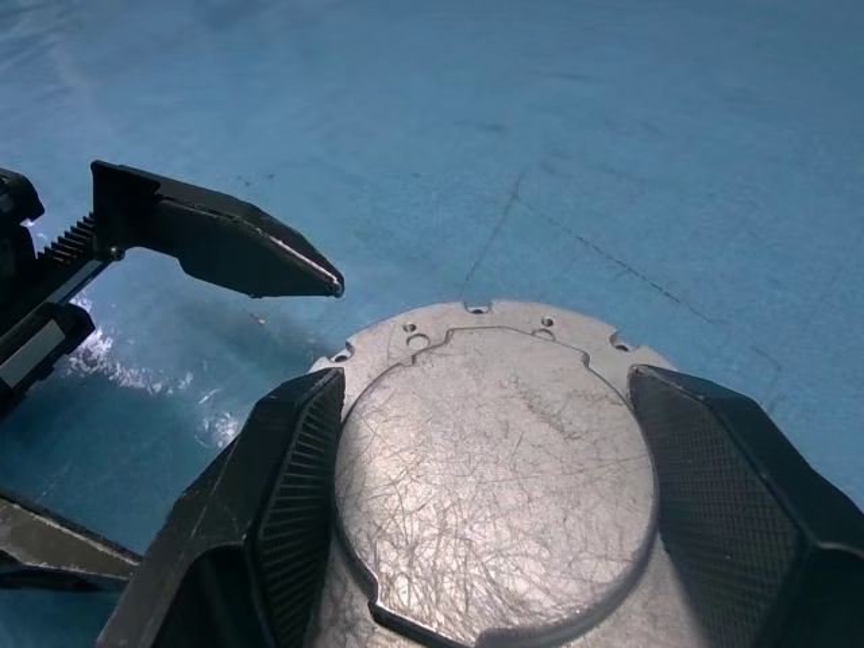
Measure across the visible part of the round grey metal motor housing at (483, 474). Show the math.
Physical span ≈ 5.3 cm
Edge pixels: (337, 475), (654, 474)
Span in pixels = √((654 − 337)² + (475 − 474)²) = 317 px
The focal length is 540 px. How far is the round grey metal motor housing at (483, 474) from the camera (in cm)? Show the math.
Depth = focal length × physical span / span in pixels = 540 × 5.3 / 317 = 9.0 cm
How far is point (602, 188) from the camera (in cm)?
20.9
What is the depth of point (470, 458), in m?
0.091
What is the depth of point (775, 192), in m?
0.198
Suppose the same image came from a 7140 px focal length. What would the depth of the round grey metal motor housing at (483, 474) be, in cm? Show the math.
Depth = focal length × physical span / span in pixels = 7140 × 5.3 / 317 = 119.4 cm
